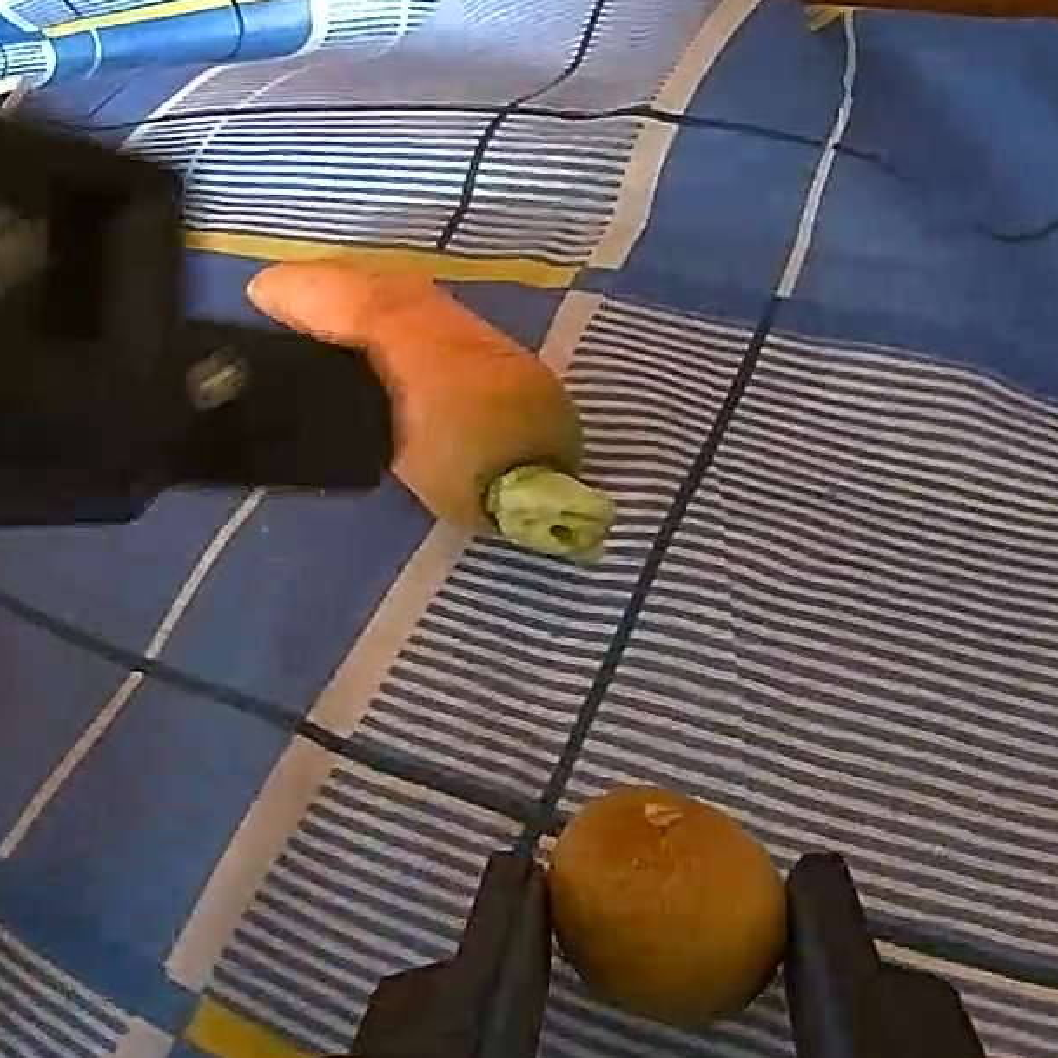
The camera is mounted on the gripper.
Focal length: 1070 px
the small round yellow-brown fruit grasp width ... 2.8 centimetres
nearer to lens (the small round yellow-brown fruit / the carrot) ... the small round yellow-brown fruit
